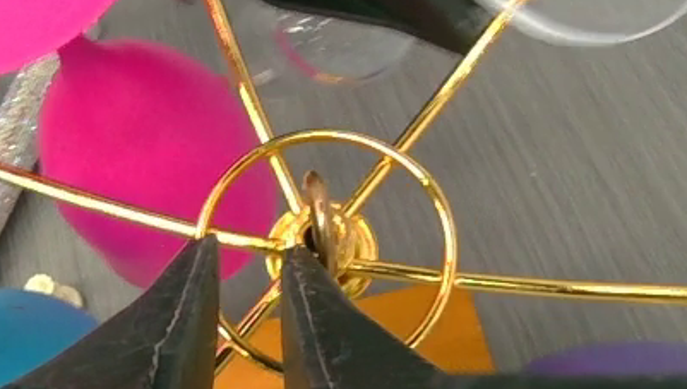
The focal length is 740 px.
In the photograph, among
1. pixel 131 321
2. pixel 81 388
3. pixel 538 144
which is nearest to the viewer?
pixel 81 388

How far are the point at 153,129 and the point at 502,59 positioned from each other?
0.370m

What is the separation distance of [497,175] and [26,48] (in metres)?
0.409

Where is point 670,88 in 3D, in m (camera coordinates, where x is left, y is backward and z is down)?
(-0.231, -0.553, -0.076)

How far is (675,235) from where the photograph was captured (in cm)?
51.2

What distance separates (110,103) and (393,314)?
0.883 ft

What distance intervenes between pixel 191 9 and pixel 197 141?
33.6cm

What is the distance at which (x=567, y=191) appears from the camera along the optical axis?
0.520m

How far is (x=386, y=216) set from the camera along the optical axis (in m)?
0.508

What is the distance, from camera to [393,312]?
1.516 feet

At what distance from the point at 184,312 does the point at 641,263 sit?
1.491 ft

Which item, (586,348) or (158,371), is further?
(586,348)

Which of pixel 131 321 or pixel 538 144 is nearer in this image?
pixel 131 321

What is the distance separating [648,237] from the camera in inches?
20.13

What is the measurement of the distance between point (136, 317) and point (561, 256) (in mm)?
439

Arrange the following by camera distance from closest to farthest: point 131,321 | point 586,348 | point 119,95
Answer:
point 131,321 < point 119,95 < point 586,348

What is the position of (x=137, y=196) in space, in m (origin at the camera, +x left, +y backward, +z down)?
(0.069, -0.241, 0.001)

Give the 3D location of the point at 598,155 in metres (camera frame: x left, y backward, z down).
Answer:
(-0.173, -0.531, -0.028)

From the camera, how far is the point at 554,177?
0.524 meters

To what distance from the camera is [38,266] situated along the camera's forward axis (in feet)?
1.575

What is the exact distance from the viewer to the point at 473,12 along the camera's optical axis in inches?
8.26

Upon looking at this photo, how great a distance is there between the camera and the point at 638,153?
1.750 feet
